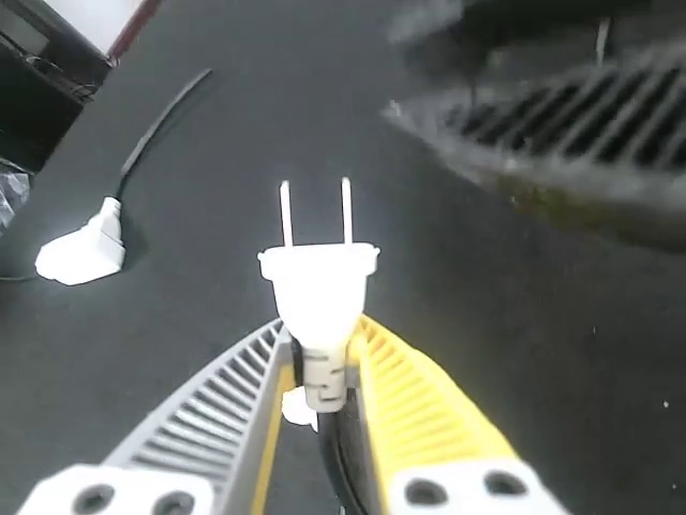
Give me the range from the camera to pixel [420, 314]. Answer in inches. About 9.6 inches.
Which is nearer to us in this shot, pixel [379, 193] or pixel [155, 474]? Pixel [155, 474], it seems.
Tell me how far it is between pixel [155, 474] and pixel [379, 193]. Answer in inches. Best guess: 8.7 inches.
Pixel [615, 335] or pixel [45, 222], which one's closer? Pixel [615, 335] is the nearer one.
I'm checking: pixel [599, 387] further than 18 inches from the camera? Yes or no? no
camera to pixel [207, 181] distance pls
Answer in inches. Its depth is about 13.1 inches.
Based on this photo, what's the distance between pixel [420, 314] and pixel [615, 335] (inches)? Around 3.3 inches, point to point.
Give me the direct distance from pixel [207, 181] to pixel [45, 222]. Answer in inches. Approximately 5.9 inches.
